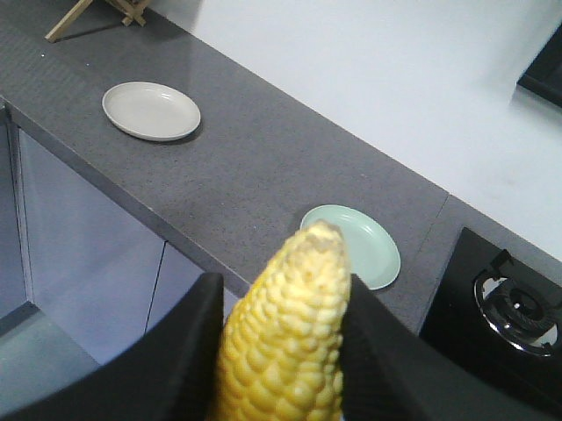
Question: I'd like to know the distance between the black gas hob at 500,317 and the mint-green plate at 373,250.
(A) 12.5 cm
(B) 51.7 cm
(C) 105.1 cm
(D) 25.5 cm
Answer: D

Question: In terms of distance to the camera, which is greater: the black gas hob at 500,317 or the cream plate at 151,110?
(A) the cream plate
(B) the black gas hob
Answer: A

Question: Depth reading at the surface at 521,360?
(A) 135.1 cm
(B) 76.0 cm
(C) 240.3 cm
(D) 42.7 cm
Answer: B

